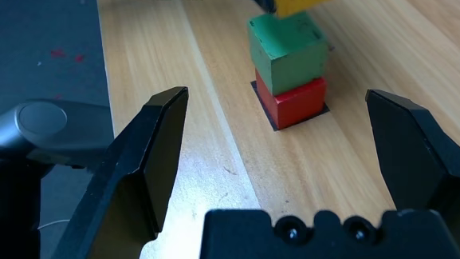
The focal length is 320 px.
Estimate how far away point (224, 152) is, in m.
0.24
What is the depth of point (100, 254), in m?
0.07
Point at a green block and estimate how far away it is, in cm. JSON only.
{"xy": [288, 51], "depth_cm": 19.2}
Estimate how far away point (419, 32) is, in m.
0.29
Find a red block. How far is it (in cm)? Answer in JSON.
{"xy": [292, 102], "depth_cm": 22.6}
